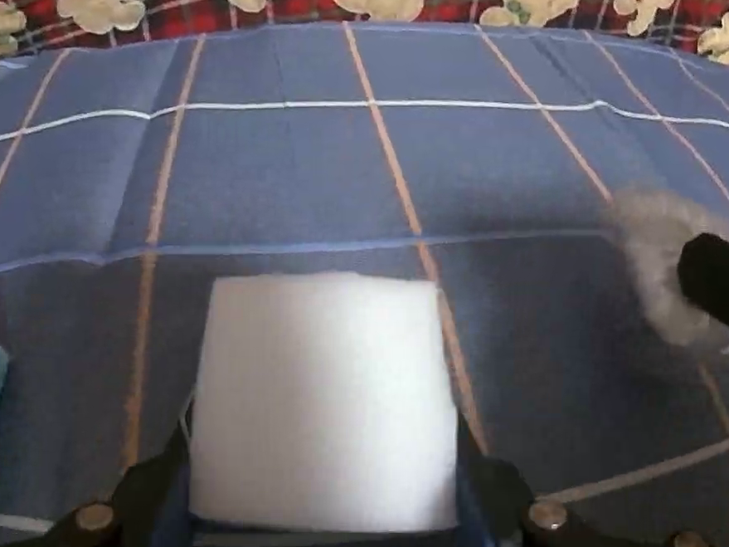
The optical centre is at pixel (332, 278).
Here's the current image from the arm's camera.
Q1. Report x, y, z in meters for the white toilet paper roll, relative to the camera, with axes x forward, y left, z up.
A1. (0.101, -0.001, -0.022)

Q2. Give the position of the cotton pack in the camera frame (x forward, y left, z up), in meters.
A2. (0.112, -0.089, 0.007)

